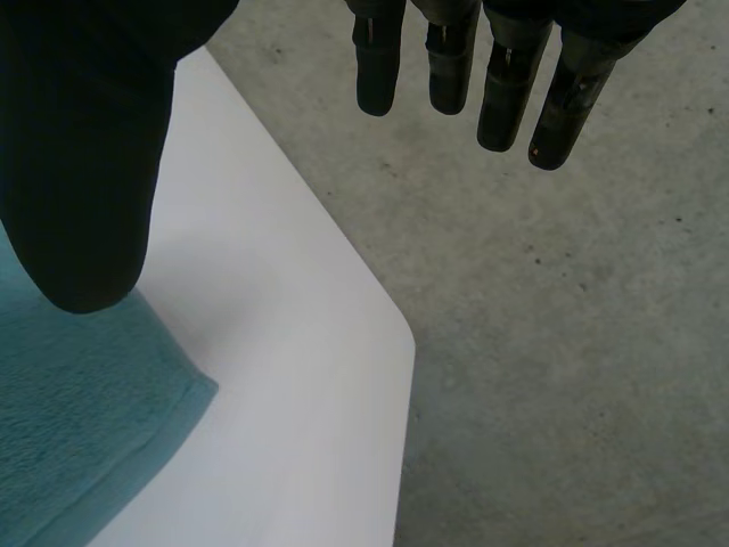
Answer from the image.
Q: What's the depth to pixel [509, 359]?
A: 0.690m
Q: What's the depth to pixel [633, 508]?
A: 0.755m
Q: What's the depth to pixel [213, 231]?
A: 0.379m
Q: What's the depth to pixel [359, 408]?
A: 0.432m
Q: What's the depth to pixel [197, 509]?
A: 0.236m
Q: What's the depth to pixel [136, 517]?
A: 0.208m
